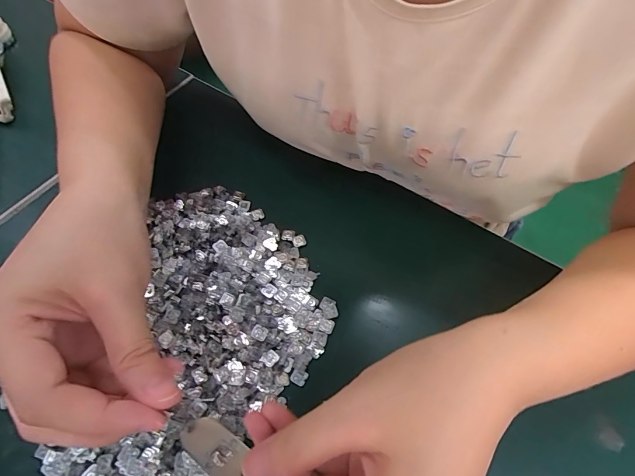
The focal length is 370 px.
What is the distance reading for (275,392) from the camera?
24.4 cm

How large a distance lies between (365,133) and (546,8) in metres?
0.115

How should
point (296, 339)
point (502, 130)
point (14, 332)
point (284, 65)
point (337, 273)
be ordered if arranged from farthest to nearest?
point (337, 273) > point (296, 339) > point (284, 65) > point (502, 130) > point (14, 332)

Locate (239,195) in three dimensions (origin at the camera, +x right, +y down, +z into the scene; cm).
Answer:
(-6.9, -3.7, 32.2)

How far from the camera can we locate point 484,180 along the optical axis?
0.768ft

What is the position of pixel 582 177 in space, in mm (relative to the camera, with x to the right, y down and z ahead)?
(177, -41, 250)

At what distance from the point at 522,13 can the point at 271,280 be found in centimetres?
21.8

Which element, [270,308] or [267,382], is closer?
[267,382]

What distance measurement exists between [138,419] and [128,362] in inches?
0.91

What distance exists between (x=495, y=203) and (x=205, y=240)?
21.6cm

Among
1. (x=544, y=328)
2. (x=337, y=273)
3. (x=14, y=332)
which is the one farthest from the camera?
(x=337, y=273)

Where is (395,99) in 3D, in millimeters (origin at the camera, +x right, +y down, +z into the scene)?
(47, -84, 225)

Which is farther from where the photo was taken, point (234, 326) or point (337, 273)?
point (337, 273)

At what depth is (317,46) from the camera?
0.738 feet

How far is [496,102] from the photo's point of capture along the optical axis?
0.658ft

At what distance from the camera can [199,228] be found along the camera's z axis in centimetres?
29.7

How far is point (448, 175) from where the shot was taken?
0.795 feet

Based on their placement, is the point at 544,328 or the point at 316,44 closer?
the point at 544,328

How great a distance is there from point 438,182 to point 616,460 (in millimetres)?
208

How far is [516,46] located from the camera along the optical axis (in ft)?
0.597

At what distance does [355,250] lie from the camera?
357mm

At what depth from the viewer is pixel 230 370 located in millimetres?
248
